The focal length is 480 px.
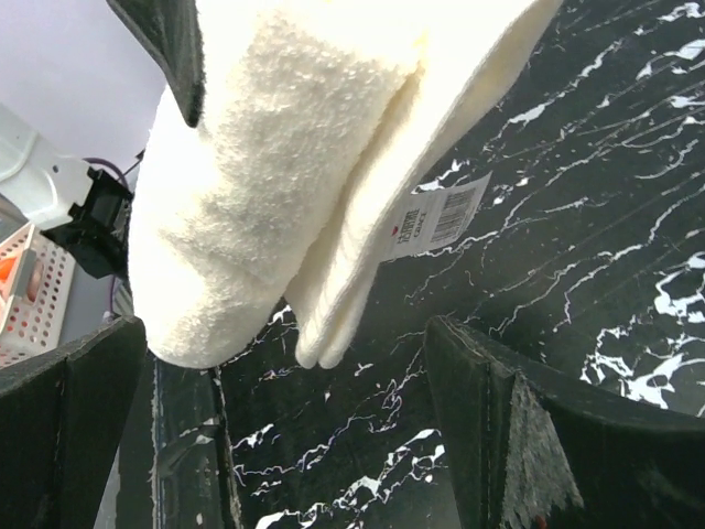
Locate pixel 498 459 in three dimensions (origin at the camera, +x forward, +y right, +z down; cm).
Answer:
(9.9, 2.9, 3.9)

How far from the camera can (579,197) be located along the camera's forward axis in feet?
1.12

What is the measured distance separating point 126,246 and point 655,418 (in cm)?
48.3

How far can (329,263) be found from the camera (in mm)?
146

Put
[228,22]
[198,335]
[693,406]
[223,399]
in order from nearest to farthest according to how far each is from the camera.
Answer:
[228,22], [198,335], [693,406], [223,399]

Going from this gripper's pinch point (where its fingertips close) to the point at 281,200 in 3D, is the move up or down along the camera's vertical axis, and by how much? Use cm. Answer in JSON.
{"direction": "up", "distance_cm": 3.5}

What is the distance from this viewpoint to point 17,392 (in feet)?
0.26

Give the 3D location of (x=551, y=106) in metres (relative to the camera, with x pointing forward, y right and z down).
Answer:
(0.394, 0.157, -0.126)

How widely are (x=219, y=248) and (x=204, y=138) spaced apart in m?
0.04

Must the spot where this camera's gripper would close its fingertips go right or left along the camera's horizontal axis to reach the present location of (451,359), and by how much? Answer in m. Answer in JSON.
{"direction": "right", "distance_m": 0.047}

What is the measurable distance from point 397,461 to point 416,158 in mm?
256

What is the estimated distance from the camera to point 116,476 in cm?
42.8

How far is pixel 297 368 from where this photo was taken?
1.274 feet

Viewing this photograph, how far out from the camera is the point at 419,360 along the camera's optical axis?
33.9 cm

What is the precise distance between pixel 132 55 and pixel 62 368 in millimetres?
690

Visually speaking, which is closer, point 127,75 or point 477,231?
point 477,231

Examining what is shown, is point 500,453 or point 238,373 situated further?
point 238,373

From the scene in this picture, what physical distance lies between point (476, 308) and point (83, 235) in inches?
14.13

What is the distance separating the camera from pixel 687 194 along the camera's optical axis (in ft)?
1.01

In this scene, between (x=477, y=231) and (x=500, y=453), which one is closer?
(x=500, y=453)

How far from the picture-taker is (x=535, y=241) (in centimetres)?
34.2

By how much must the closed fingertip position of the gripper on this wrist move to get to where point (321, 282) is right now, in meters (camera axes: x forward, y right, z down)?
(0.007, 0.011, -0.013)

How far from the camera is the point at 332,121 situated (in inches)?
3.92

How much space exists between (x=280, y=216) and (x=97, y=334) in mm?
54

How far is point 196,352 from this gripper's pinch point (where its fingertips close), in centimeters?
5.0

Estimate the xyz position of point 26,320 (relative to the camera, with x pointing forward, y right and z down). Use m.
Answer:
(0.579, -0.422, 0.072)

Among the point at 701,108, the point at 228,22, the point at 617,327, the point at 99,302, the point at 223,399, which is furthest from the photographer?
the point at 99,302
